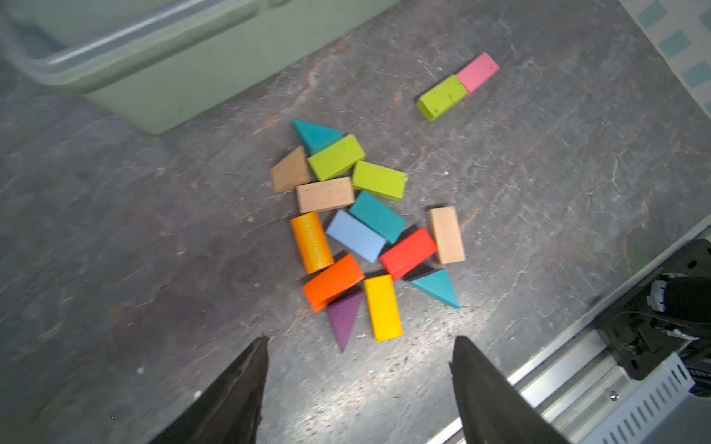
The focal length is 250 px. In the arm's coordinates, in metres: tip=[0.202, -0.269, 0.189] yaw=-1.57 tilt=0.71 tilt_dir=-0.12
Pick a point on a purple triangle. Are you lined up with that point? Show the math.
Purple triangle: at (344, 318)
Where the gripper would land if it went straight down: (343, 310)
Error right in the image ~ 0.002 m
Error up in the image ~ -0.008 m
Image right, in the arm's axes = (cos(yaw), sin(yaw)) = (cos(-1.57), sin(-1.57)) = (0.001, -1.000)
Image up, in the arm's axes = (-sin(yaw), cos(yaw)) = (1.000, 0.001)
Move = error right * image right + error up * image up = 0.002 * (0.001, -1.000) + (-0.008) * (1.000, 0.001) = (-0.008, -0.002) m
Goal = tip + move = (0.202, -0.269) + (-0.008, -0.002) = (0.194, -0.271) m
Length of the move = sqrt((-0.008)**2 + (-0.002)**2) = 0.008 m
Lined up (within 0.02 m)? 0.008 < 0.02, so yes
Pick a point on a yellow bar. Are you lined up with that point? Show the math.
Yellow bar: at (382, 308)
Where the gripper would land if it went straight down: (343, 310)
Error right in the image ~ 0.041 m
Error up in the image ~ -0.001 m
Image right, in the arm's axes = (cos(yaw), sin(yaw)) = (cos(-1.57), sin(-1.57)) = (0.001, -1.000)
Image up, in the arm's axes = (-sin(yaw), cos(yaw)) = (1.000, 0.001)
Move = error right * image right + error up * image up = 0.041 * (0.001, -1.000) + (-0.001) * (1.000, 0.001) = (-0.001, -0.041) m
Goal = tip + move = (0.202, -0.269) + (-0.001, -0.041) = (0.201, -0.310) m
Length of the move = sqrt((-0.001)**2 + (-0.041)**2) = 0.041 m
Lined up (within 0.02 m)? 0.041 >= 0.02, so no
